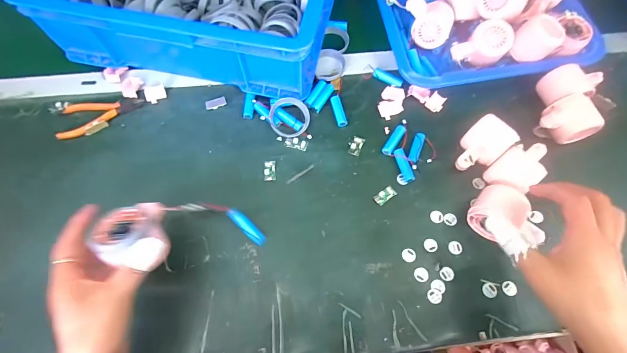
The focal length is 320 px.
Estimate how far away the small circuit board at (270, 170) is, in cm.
45.4
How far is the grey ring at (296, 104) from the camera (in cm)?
47.3
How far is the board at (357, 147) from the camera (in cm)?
47.2
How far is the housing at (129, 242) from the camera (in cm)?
33.2
